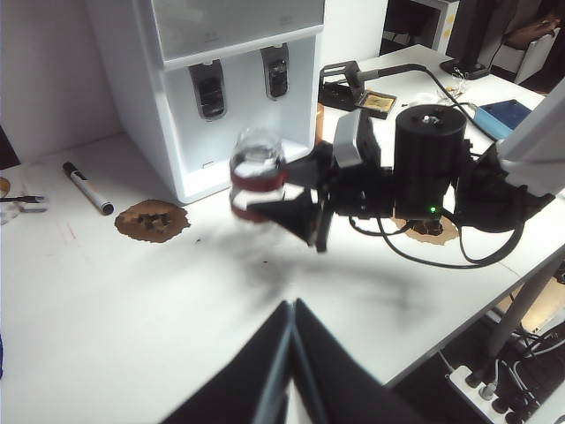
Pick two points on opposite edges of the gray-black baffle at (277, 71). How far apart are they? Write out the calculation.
Actual size ≈ 3.3 cm
Opposite edges: (264, 73), (287, 70)
Size in the image = sqrt((287 - 264)^2 + (73 - 70)^2) = 23 px
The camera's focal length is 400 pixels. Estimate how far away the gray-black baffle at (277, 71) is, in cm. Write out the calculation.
Distance = focal length * actual size / size in the image = 400 * 3.3 / 23 = 57.4 cm
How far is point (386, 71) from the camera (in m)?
0.752
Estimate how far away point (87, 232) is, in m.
0.566
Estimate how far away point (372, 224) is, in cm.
56.8
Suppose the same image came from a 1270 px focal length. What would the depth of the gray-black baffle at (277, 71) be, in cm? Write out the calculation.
Distance = focal length * actual size / size in the image = 1270 * 3.3 / 23 = 182.2 cm
